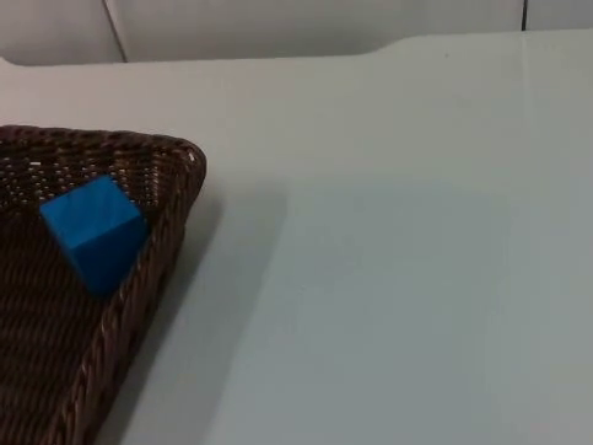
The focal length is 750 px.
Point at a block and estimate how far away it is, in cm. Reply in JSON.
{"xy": [93, 232], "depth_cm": 48.0}
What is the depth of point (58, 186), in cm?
56.5
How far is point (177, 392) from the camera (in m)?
0.477
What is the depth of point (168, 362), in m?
0.493
